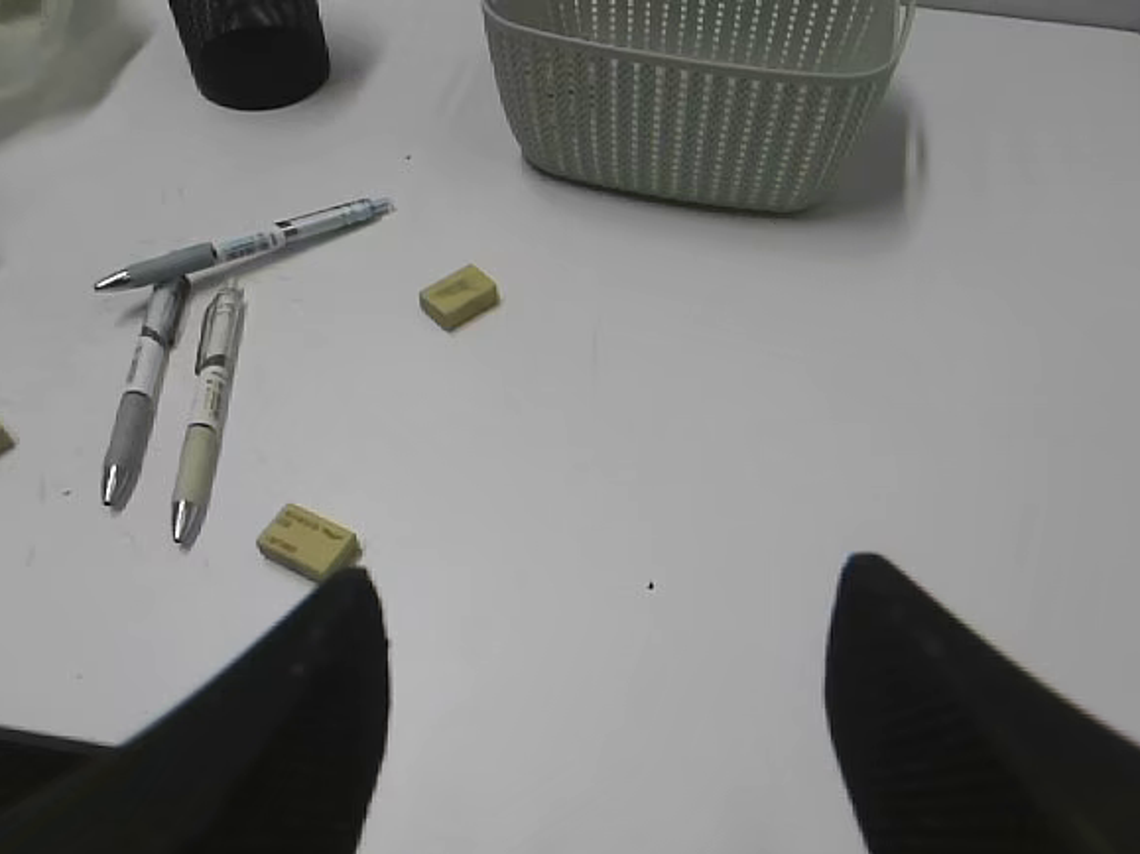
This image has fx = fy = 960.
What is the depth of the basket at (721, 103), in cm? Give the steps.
Physical span ≈ 18.3 cm
Edge pixels: (505, 106), (875, 106)
Span in the image = 875 - 505 = 370 px
Depth = focal length * physical span / span in the image = 960 * 18.3 / 370 = 47.5 cm
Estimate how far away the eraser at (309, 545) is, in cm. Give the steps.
Physical span ≈ 2.2 cm
Edge pixels: (297, 572), (322, 519)
Span in the image = sqrt((322 - 297)^2 + (572 - 519)^2) = 59 px
Depth = focal length * physical span / span in the image = 960 * 2.2 / 59 = 35.8 cm
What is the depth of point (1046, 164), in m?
0.547
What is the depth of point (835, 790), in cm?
32.9
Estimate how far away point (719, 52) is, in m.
0.578
